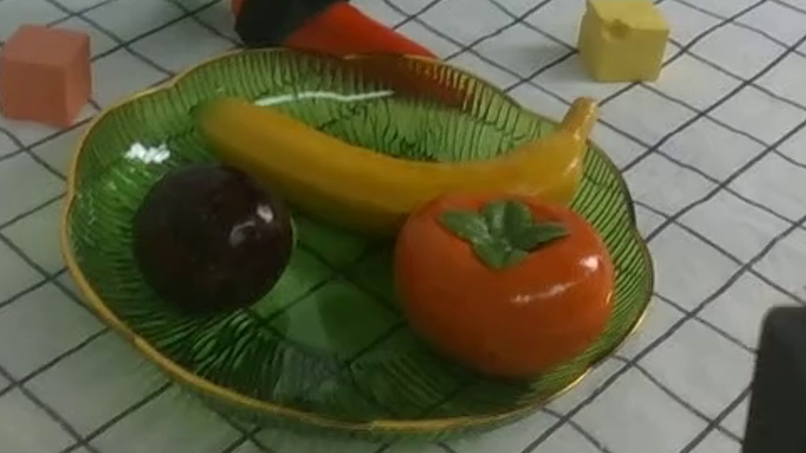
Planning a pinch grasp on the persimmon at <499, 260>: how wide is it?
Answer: approx. 84 mm
